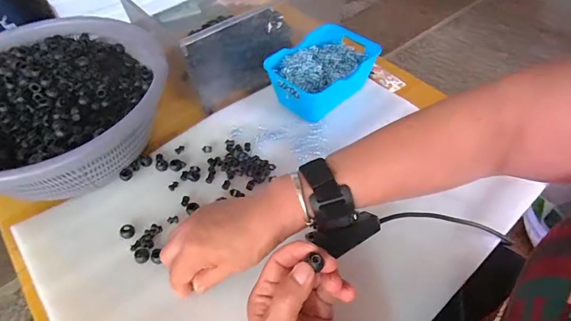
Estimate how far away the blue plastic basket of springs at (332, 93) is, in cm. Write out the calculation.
Endpoints: (278, 101), (376, 42)
Real span: about 16.7 cm
Span in the image = sqrt((376 - 278)^2 + (101 - 42)^2) = 114 px
Focal length: about 380 px
Distance = focal length * real span / span in the image = 380 * 16.7 / 114 = 55.7 cm
